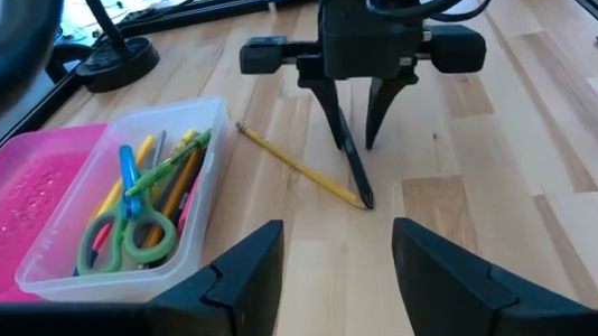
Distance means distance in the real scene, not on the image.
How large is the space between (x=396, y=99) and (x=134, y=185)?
10.60 inches

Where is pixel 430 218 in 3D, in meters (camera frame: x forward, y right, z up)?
(0.267, 0.098, -0.038)

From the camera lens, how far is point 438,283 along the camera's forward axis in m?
0.075

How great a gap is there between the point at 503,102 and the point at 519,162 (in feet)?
0.271

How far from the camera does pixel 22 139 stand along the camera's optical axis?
1.408ft

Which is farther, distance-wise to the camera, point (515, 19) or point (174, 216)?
point (515, 19)

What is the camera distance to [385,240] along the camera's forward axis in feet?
0.863

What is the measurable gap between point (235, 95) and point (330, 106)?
7.57 inches

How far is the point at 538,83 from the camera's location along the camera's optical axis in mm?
350

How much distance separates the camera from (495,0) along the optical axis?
500 mm

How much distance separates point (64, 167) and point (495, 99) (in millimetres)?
471

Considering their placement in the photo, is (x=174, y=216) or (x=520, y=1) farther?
(x=520, y=1)

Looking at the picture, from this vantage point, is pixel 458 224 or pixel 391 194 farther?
pixel 391 194

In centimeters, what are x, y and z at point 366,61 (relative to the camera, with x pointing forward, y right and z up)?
(23.3, 4.4, 6.9)

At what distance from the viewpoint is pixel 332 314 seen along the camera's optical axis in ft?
0.763

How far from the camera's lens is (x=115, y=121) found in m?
0.409

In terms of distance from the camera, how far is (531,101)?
33.3cm

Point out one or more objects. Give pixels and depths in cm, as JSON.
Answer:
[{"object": "yellow pencil", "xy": [295, 165], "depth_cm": 34.2}, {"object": "black pen", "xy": [360, 177], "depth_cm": 30.5}]
